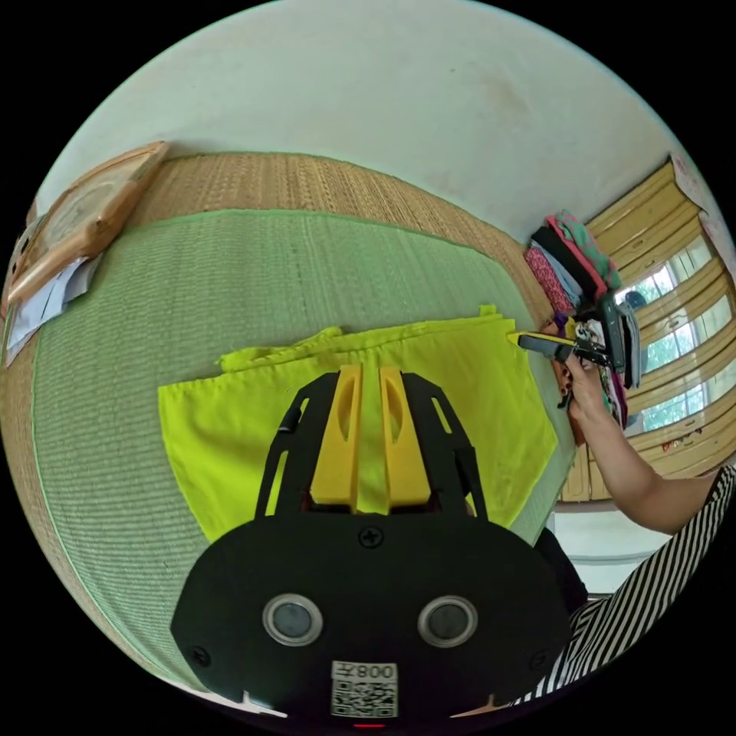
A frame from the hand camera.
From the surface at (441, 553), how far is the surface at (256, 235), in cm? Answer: Roughly 38.3 cm.
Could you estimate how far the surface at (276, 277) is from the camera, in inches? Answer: Roughly 10.0 in.
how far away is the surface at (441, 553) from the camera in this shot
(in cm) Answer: About 4.2 cm from the camera.
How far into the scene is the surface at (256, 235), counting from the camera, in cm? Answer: The surface at (256, 235) sits about 25.7 cm away.
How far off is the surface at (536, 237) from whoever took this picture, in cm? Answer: It's about 83.8 cm away.
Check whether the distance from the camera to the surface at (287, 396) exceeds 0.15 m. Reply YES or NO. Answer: YES
